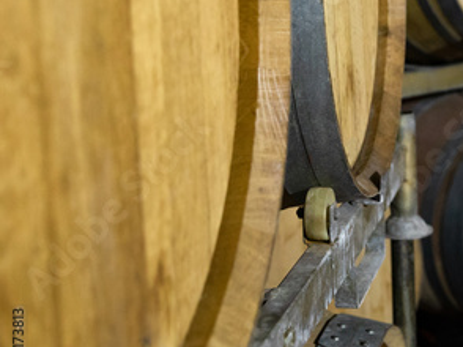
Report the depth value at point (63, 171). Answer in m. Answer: That's 1.012m.
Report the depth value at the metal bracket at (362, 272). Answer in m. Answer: That's 1.756m.
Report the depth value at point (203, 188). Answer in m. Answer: That's 1.206m.
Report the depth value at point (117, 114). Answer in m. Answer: That's 1.064m.
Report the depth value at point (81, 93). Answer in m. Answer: That's 1.023m.
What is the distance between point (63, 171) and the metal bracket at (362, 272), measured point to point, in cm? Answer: It comes to 83.1cm.
